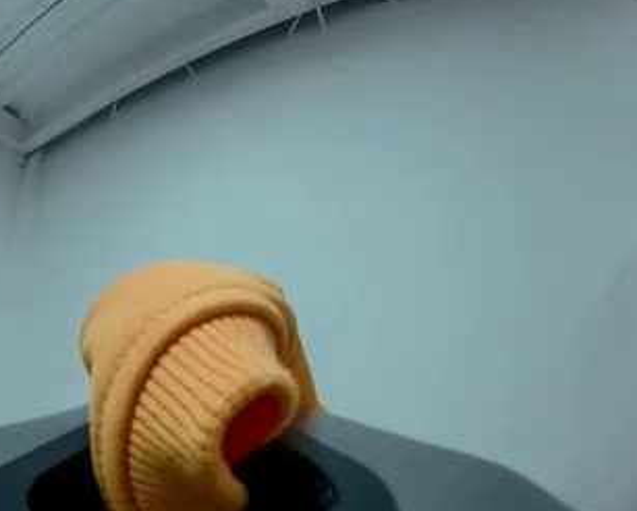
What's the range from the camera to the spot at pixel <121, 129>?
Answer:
144.6 centimetres.
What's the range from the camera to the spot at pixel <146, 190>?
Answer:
129.3 centimetres.
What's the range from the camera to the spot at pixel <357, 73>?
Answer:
128.2 centimetres.
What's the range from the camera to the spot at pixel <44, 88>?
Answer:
124.9 centimetres.
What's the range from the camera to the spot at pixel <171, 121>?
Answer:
138.5 centimetres.
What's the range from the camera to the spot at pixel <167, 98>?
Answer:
144.1 centimetres.
